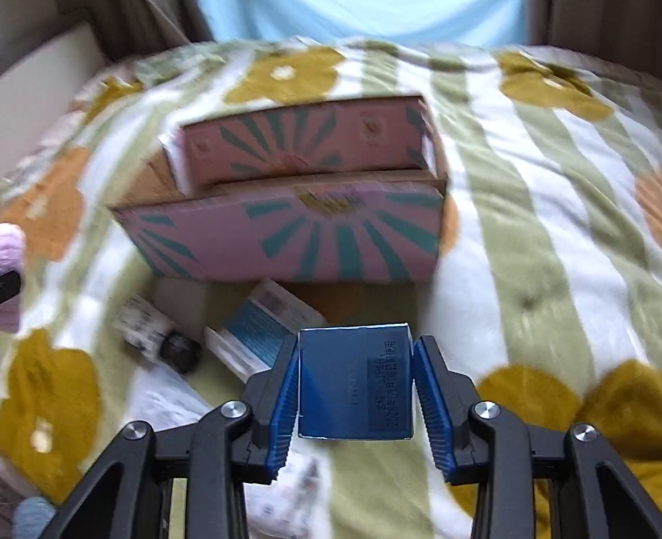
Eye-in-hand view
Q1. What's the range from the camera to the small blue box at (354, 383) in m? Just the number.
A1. 0.098

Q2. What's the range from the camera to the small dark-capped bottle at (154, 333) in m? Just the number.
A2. 0.298

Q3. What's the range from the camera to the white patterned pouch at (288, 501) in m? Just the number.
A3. 0.181

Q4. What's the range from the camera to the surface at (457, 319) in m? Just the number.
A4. 0.265

